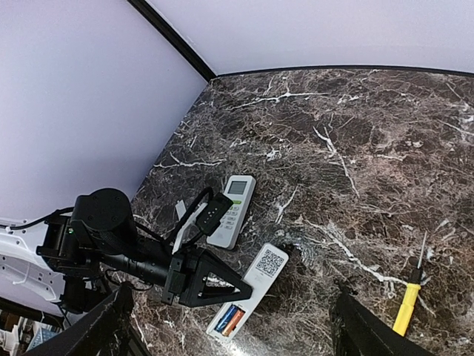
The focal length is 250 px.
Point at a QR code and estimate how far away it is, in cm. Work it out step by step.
Position in the image: (269, 263)
Edges: (261, 258), (278, 268)
Size in pixels = √((278 - 261)² + (268 - 258)²) = 20 px
Actual size ≈ 2.4 cm
Depth = focal length · actual size / size in pixels = 250 · 2.4 / 20 = 30.0 cm
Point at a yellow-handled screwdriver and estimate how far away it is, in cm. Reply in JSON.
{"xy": [405, 311], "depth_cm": 21.0}
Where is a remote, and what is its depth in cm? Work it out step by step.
Position in the image: (241, 185)
Edges: (219, 246), (245, 175)
Size in pixels = √((245 - 219)² + (246 - 175)²) = 76 px
Actual size ≈ 13.7 cm
Depth = focal length · actual size / size in pixels = 250 · 13.7 / 76 = 45.1 cm
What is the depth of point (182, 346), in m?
0.371
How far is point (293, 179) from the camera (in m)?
0.421
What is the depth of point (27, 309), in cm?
55.3
